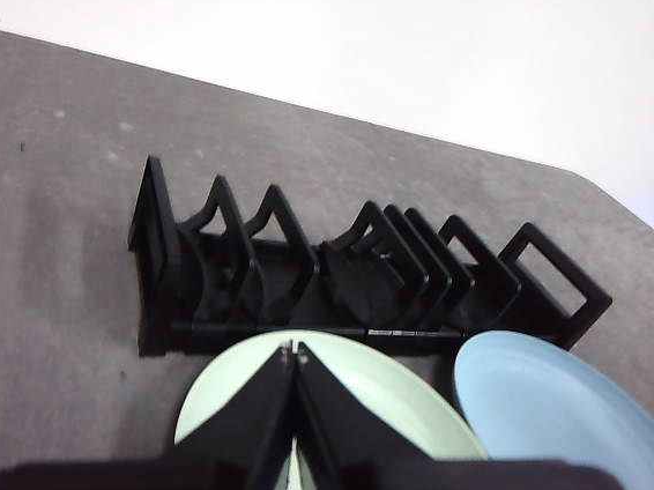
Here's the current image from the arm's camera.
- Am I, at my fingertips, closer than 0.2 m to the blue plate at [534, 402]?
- no
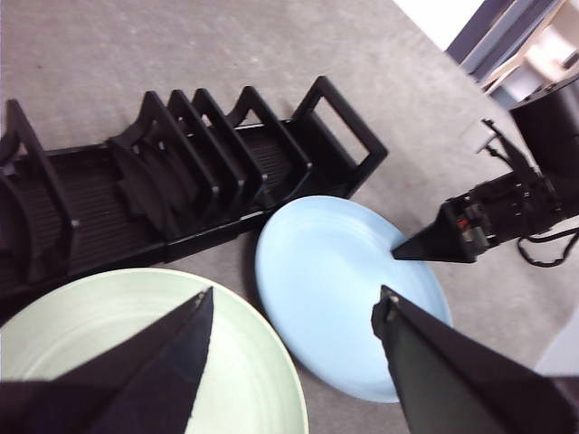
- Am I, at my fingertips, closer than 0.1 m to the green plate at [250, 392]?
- no
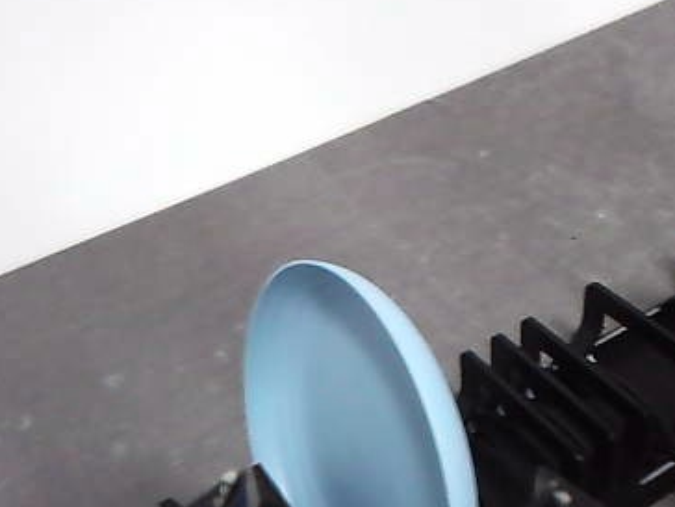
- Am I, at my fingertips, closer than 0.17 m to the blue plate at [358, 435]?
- no
